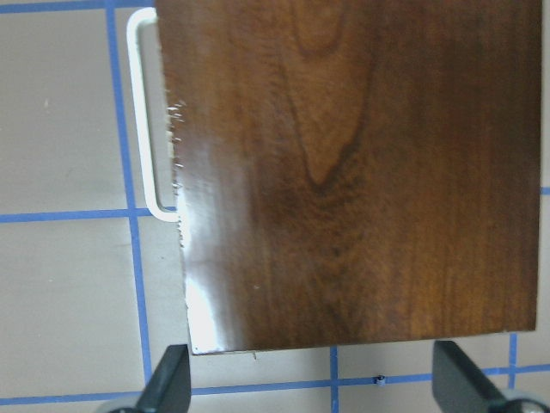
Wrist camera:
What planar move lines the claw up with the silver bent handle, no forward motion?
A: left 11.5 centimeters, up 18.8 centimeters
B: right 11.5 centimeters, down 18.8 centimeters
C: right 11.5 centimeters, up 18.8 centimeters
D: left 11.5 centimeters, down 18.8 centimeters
A
